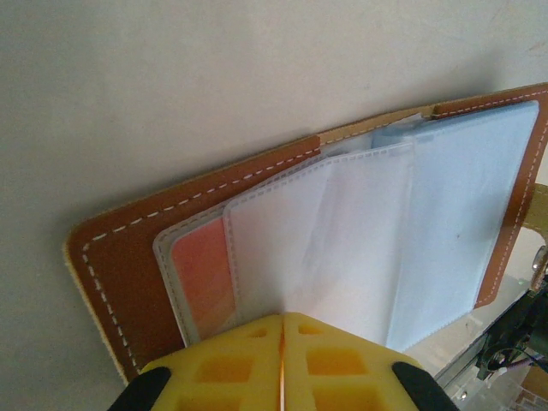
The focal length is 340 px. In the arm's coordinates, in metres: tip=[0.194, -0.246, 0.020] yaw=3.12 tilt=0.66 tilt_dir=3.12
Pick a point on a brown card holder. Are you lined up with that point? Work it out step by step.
Brown card holder: pixel (109, 254)
Spot straight below the gripper: (265, 316)
Error right in the image ≈ -0.036 m
Error up in the image ≈ 0.039 m
Image right, in the arm's axes = (cos(yaw), sin(yaw)) = (cos(3.12), sin(3.12)) = (-1.000, 0.022)
Image up, in the arm's axes = (-sin(yaw), cos(yaw)) = (-0.022, -1.000)
Move = error right × image right + error up × image up = -0.036 × (-1.000, 0.022) + 0.039 × (-0.022, -1.000) = (0.035, -0.040) m
Target = tip + move = (0.194, -0.246) + (0.035, -0.040) = (0.229, -0.286) m
Distance to move = √(0.035² + (-0.040)²) = 0.053 m
Lined up (within 0.02 m)? 0.053 ≥ 0.02, so no
